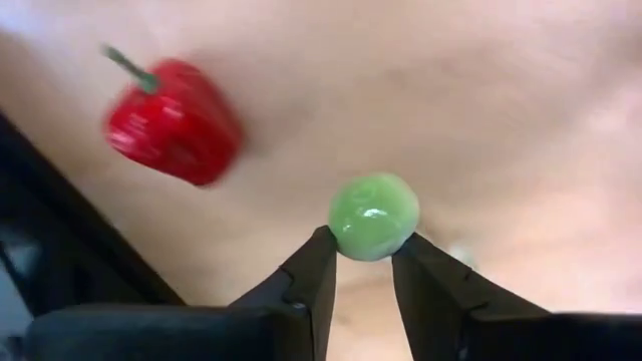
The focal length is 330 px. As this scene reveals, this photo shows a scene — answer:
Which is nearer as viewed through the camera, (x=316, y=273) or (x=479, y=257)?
(x=316, y=273)

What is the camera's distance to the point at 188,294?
173 mm

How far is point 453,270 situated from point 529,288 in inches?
4.90

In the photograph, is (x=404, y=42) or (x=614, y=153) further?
(x=614, y=153)

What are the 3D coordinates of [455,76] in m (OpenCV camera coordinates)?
(0.042, -0.034, 0.102)

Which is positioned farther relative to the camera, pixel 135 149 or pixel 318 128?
pixel 318 128

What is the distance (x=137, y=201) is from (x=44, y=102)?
46 millimetres

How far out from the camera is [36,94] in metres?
0.107

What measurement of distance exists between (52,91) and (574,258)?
22.4 cm

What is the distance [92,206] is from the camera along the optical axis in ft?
0.432

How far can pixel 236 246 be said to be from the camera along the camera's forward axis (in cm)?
15.1

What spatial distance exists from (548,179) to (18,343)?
193 millimetres

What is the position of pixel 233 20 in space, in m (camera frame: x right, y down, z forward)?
(-0.026, -0.047, 0.093)

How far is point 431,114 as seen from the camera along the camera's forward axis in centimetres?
11.0

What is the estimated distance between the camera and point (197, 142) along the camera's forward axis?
91 millimetres

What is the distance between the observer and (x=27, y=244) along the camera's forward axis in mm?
107

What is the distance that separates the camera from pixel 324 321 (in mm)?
77
